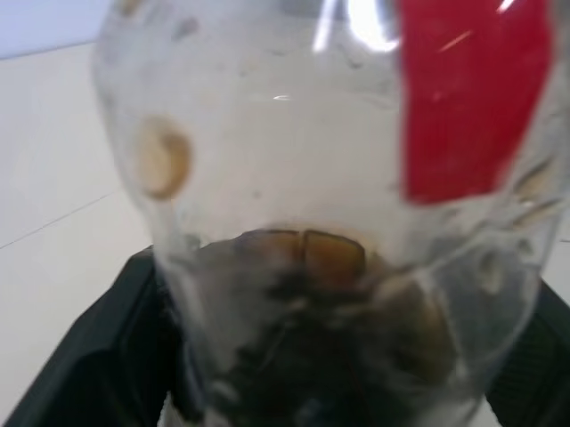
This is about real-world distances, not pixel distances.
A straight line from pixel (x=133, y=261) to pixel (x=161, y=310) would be 0.012 meters long.
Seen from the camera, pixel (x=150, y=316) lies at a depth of 0.065 meters.
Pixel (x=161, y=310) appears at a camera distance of 0.070 meters.
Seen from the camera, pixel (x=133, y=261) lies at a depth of 0.073 meters.
